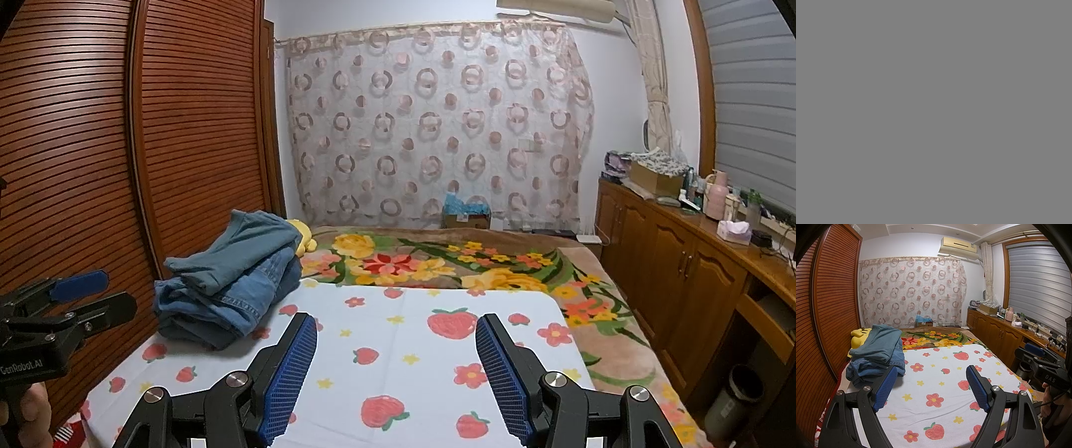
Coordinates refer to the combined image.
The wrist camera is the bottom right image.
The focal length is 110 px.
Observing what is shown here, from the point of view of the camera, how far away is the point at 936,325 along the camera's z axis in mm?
2143

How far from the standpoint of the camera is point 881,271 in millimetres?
1553

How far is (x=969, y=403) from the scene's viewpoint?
25.4 centimetres

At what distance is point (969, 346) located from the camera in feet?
1.84

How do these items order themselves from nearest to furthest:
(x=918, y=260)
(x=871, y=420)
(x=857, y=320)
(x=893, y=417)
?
(x=871, y=420) < (x=893, y=417) < (x=857, y=320) < (x=918, y=260)

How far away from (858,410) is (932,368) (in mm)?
304

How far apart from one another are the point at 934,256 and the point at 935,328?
144.8 centimetres

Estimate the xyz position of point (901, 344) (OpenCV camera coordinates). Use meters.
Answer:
(-0.110, 0.014, 0.387)

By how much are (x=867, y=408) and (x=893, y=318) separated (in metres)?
2.13

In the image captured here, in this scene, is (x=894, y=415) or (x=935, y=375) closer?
(x=894, y=415)

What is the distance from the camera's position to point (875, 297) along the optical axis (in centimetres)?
176.0

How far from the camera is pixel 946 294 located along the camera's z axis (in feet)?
6.40

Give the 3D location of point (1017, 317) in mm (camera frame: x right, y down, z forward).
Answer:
(1351, -356, 1235)

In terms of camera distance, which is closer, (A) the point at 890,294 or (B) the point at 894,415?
(B) the point at 894,415

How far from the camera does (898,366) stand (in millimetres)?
302

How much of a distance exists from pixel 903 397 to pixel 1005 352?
4.987ft

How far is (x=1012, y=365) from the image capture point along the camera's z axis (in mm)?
1131
